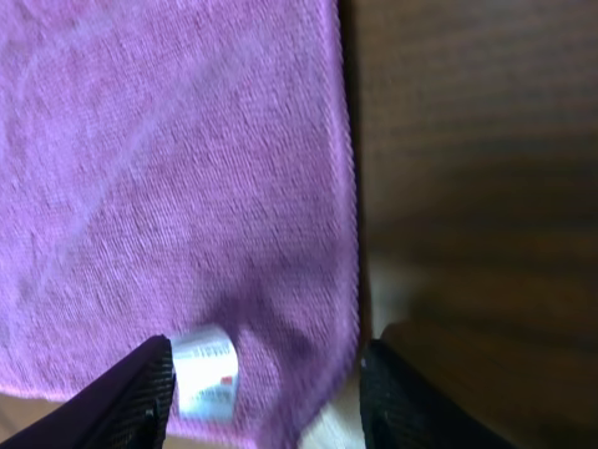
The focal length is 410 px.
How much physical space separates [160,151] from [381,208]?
6.8cm

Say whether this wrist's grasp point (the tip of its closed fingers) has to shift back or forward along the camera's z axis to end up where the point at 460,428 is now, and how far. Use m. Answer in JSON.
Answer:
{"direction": "back", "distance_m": 0.035}

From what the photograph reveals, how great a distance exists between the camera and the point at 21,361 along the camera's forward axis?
155mm

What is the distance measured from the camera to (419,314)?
0.093 meters

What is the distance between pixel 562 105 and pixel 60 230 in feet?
0.522

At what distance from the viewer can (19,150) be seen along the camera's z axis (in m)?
0.161

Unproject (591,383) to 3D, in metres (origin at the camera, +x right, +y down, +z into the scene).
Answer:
(0.054, 0.030, 0.079)

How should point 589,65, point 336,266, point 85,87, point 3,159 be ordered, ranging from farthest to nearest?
point 3,159
point 85,87
point 336,266
point 589,65

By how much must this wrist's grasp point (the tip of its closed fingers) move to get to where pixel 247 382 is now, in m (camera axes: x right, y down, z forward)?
(-0.007, 0.009, 0.016)

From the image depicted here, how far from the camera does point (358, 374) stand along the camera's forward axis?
10.0 cm

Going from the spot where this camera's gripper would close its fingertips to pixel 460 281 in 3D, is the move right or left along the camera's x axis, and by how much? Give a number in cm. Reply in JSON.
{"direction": "right", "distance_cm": 4.2}

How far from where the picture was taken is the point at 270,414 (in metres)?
0.107

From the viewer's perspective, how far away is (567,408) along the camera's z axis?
0.081 meters

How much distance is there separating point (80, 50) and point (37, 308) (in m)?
0.100

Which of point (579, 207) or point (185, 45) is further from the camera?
point (185, 45)

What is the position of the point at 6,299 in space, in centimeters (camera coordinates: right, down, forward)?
(-12.8, 3.3, 16.6)

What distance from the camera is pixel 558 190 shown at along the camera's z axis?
0.081 m

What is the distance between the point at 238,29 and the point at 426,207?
6.7cm

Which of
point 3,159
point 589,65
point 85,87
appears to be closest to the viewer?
point 589,65

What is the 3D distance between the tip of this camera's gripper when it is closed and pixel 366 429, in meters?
0.027

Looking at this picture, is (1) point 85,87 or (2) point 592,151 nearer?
(2) point 592,151

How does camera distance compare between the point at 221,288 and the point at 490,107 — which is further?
the point at 221,288

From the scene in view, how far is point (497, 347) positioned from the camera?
0.283 ft

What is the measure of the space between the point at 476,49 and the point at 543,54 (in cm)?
1.2

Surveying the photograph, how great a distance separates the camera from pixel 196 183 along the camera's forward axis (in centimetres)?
11.4

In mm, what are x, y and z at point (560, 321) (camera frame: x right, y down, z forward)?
(50, 19, 81)

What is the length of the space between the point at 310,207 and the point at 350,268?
0.059 feet
